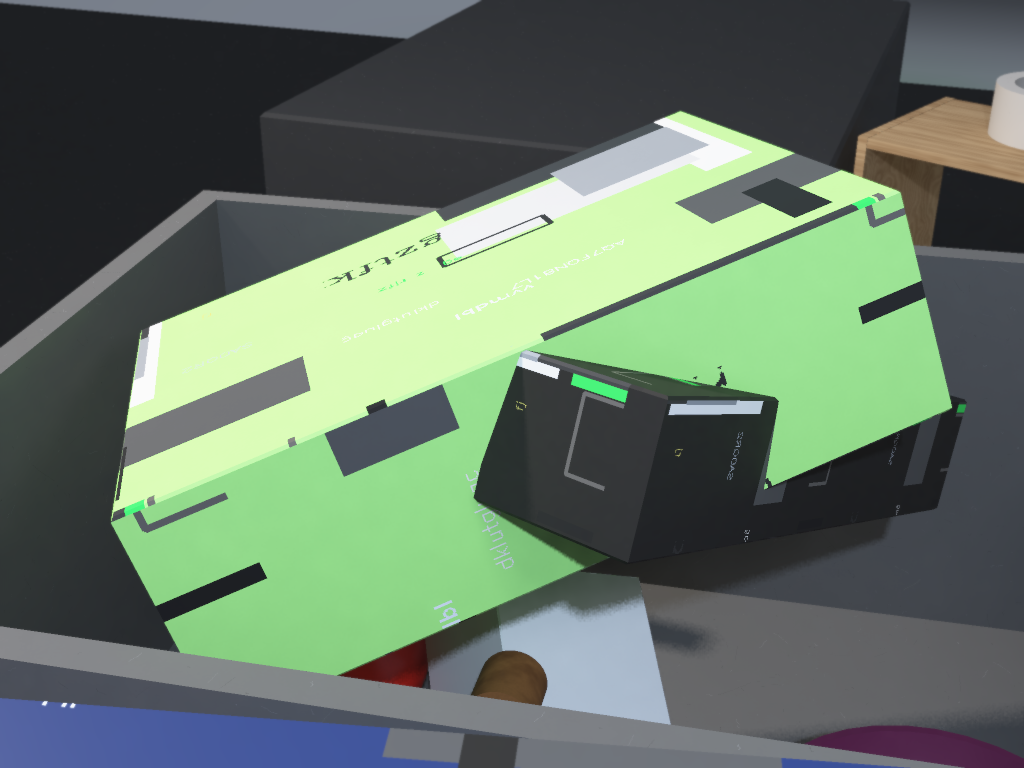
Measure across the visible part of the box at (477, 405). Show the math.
Physical size ≈ 20.2 cm
Edge pixels: (125, 549), (909, 231)
Apparent size = sqrt((909 - 125)^2 + (549 - 231)^2) = 846 px
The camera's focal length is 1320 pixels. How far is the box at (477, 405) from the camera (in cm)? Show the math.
Distance from the camera = focal length * physical size / apparent size = 1320 * 20.2 / 846 = 31.5 cm
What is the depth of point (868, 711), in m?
0.520
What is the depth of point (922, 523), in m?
0.552
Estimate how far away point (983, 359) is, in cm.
51.4
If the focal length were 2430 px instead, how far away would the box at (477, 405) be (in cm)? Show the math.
Distance from the camera = focal length * physical size / apparent size = 2430 * 20.2 / 846 = 58.0 cm
